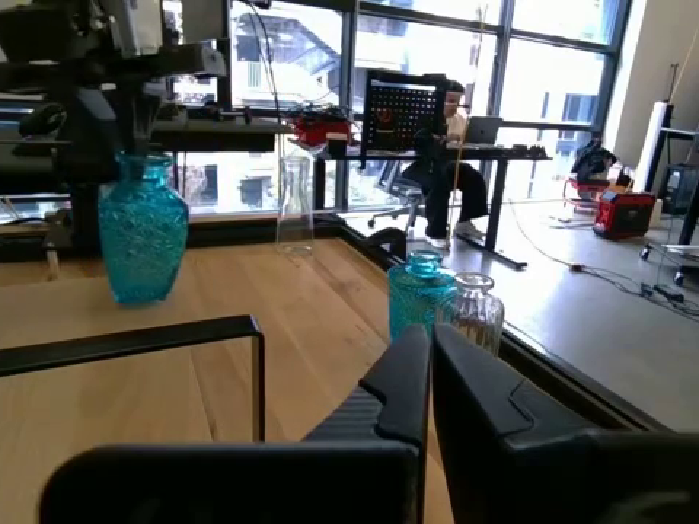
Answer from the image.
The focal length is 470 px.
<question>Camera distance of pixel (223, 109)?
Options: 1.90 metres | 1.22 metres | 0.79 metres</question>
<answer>1.22 metres</answer>
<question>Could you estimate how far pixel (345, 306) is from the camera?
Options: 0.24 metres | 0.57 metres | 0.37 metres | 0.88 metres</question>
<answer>0.57 metres</answer>
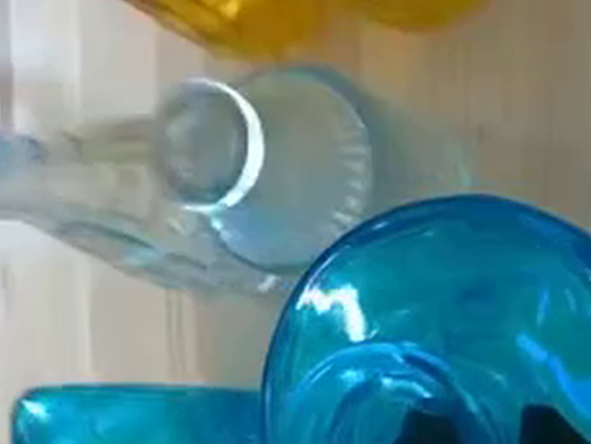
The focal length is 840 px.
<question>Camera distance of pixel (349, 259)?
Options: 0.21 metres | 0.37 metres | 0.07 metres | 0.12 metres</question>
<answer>0.12 metres</answer>
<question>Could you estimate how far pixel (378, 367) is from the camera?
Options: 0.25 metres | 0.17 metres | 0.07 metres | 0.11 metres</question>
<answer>0.11 metres</answer>
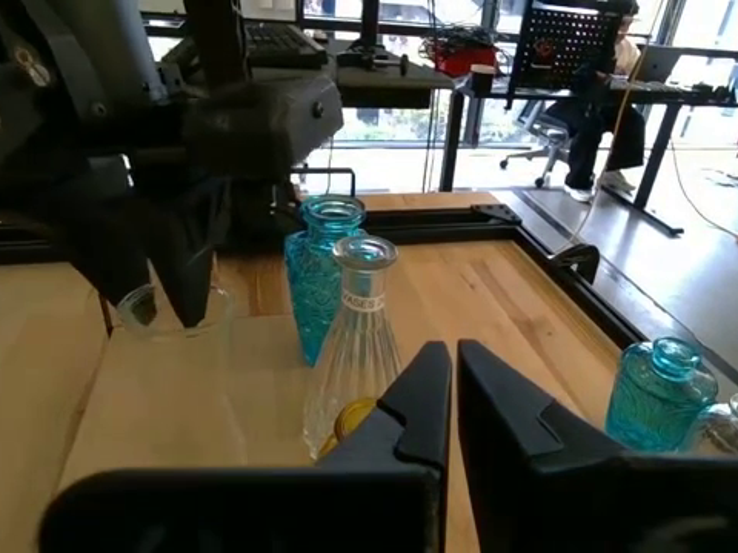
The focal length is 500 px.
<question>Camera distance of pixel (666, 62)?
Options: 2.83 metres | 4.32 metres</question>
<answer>2.83 metres</answer>
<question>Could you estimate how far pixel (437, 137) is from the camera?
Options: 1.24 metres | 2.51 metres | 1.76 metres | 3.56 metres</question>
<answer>3.56 metres</answer>
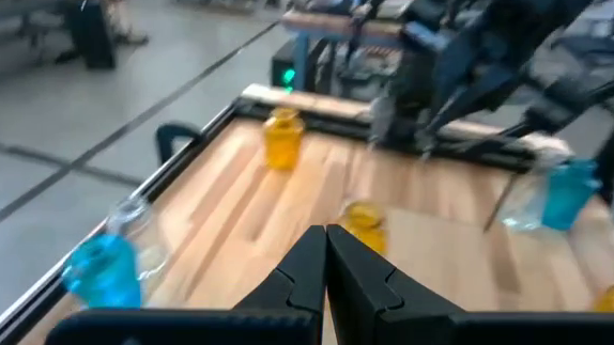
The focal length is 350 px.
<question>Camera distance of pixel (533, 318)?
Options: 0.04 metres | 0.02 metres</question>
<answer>0.04 metres</answer>
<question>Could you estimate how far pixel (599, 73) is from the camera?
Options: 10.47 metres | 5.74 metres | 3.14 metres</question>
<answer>3.14 metres</answer>
